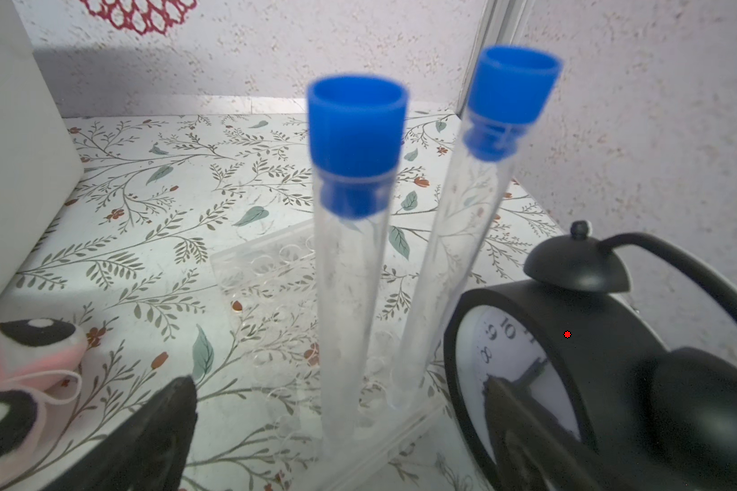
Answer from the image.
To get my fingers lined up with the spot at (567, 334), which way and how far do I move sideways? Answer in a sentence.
Centering the tool tip on the spot at (567, 334) calls for a sideways translation of 3.2 inches to the right.

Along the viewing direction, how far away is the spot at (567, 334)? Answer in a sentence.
Judging by eye, the spot at (567, 334) is 4.1 inches from the camera.

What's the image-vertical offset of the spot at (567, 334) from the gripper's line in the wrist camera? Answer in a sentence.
The gripper-frame vertical offset from the gripper line to the spot at (567, 334) comes out to 0.3 inches up.

